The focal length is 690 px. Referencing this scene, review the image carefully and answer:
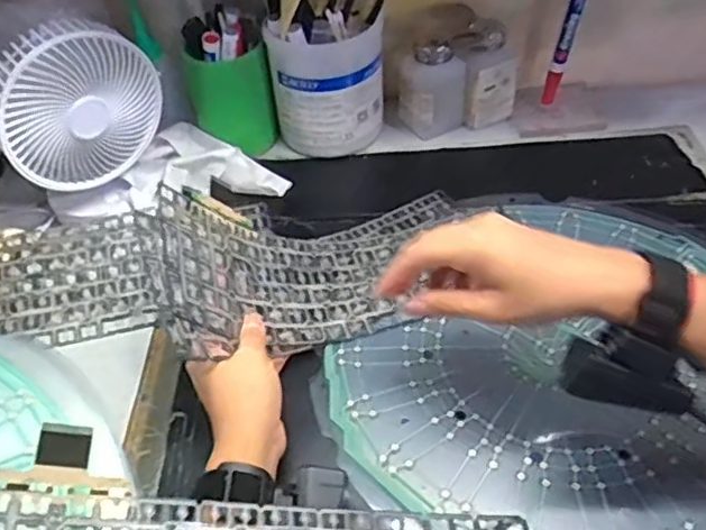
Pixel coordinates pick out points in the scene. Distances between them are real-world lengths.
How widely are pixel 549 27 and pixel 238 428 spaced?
0.61m

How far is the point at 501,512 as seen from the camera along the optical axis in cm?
45.7

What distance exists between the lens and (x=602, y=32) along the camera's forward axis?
2.550ft

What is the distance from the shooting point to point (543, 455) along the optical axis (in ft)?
1.59

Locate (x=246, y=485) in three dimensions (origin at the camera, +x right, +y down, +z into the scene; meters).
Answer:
(-0.065, 0.134, 0.413)

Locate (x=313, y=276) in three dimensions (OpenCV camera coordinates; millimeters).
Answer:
(-34, 10, 596)

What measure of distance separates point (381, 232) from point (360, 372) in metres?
0.16

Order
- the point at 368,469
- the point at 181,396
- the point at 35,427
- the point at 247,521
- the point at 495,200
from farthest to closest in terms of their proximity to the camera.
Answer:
the point at 495,200, the point at 181,396, the point at 368,469, the point at 35,427, the point at 247,521

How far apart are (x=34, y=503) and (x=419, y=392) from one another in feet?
0.94

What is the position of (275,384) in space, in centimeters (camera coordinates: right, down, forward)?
(-5.3, 8.1, 46.4)

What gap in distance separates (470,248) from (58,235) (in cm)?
40.0

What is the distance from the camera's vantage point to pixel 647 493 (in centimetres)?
46.5

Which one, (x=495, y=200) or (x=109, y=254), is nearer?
(x=109, y=254)

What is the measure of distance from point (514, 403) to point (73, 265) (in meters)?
0.40

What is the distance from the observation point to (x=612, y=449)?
19.20 inches

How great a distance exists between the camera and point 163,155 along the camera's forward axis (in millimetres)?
696

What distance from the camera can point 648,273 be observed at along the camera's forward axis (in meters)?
0.41

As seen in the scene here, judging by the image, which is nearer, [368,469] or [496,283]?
[496,283]

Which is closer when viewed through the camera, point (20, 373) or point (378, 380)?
point (20, 373)

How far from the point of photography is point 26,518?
1.075 feet

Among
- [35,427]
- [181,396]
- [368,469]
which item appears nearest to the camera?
[35,427]

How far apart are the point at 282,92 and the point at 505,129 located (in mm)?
241

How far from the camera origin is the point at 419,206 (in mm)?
675
